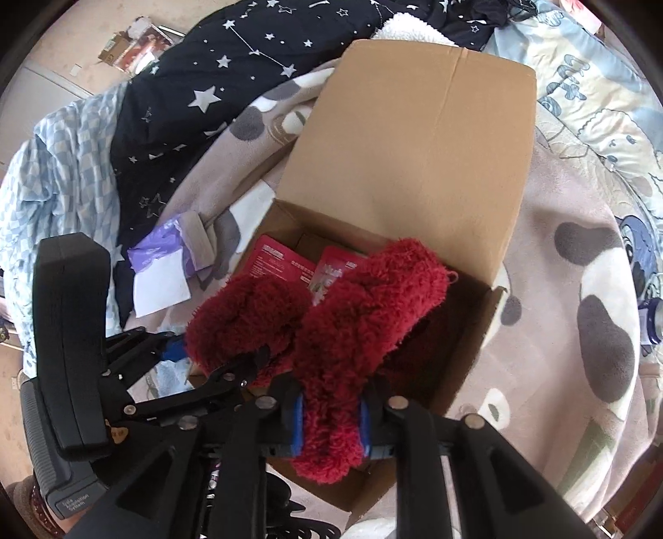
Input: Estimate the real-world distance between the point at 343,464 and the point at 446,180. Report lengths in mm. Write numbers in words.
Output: Two hundred five millimetres
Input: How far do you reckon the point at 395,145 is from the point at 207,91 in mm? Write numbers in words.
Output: Three hundred seven millimetres
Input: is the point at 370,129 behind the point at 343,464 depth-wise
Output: Yes
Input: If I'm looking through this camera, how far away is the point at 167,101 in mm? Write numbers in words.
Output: Two hundred sixty-eight millimetres
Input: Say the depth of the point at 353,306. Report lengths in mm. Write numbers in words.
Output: One hundred five millimetres
